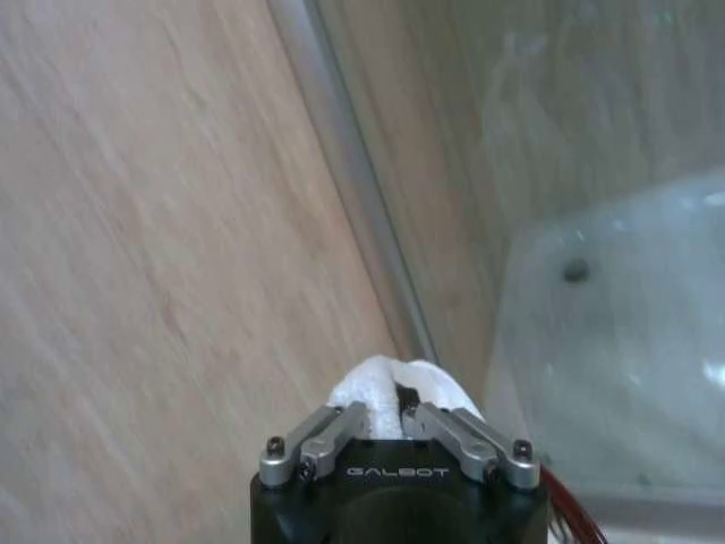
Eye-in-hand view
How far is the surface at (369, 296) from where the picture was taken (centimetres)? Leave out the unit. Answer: 43.2
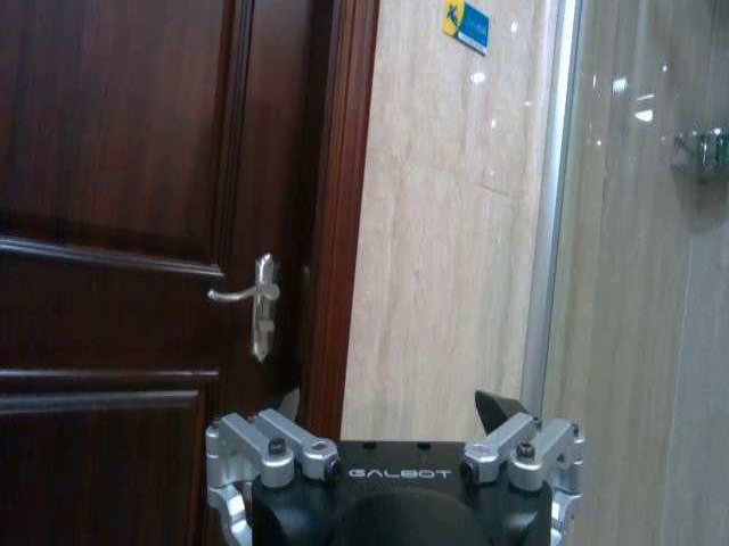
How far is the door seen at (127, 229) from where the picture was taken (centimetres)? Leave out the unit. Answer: 56.3
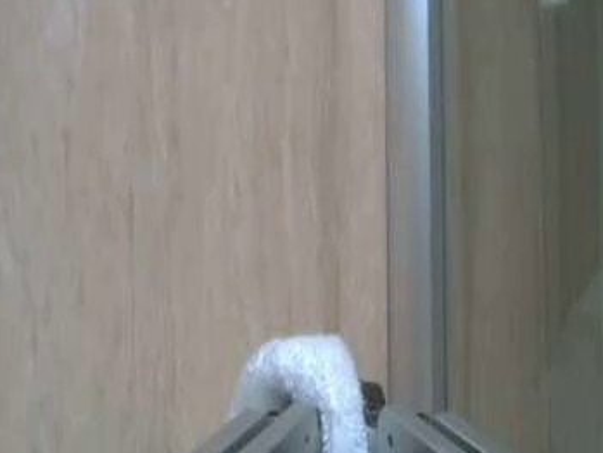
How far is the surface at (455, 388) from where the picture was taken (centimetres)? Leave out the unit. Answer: 43.9
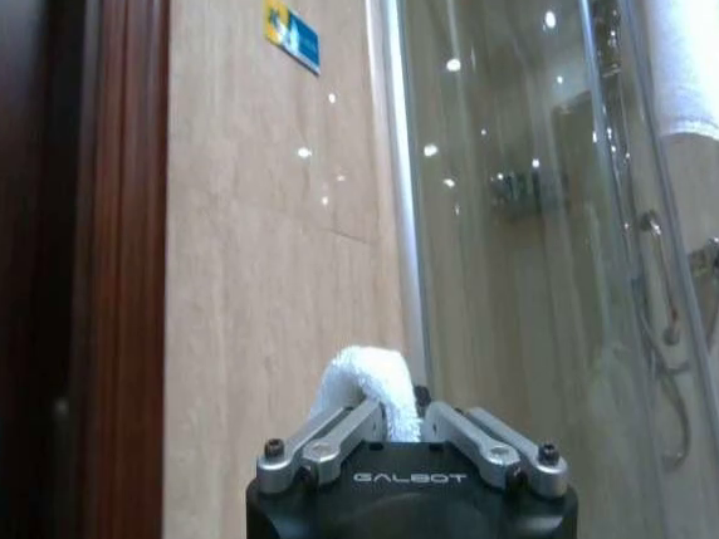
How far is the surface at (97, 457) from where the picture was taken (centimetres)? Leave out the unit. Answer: 36.8
